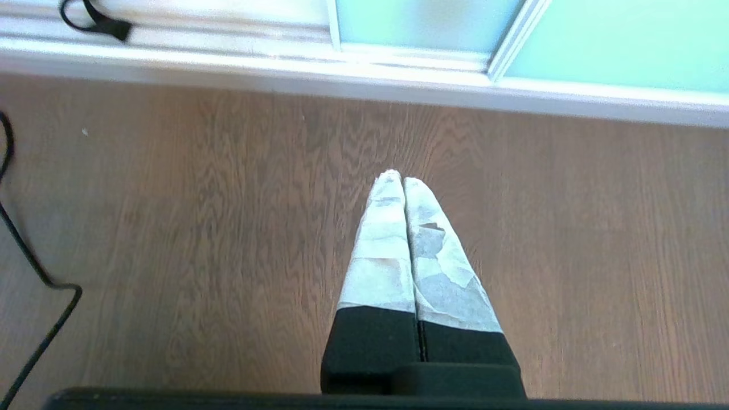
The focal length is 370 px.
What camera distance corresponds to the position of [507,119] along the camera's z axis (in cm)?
72.4

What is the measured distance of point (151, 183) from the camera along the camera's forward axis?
68.2cm

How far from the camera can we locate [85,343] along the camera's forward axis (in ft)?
2.048

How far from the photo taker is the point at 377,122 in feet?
2.348

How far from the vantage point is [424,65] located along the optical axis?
658 millimetres

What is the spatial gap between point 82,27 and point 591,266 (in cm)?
103.0

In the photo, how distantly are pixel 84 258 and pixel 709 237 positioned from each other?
3.850 feet

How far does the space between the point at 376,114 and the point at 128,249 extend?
52.4cm

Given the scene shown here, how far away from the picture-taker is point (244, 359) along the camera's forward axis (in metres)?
0.626

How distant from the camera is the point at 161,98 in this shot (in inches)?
28.15

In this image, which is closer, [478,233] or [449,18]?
[449,18]

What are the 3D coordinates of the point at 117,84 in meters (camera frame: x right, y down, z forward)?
(-0.498, -0.246, 0.719)

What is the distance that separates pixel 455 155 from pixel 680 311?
1.650ft

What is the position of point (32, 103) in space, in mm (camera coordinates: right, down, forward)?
(-657, -204, 707)

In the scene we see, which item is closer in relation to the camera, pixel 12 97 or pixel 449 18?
pixel 449 18

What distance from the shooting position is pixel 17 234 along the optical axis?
2.150 ft

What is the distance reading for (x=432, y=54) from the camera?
651mm

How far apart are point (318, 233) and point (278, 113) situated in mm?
249

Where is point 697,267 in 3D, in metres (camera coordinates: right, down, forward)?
(0.626, 0.114, 0.685)

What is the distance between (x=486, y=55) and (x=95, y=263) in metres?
0.791
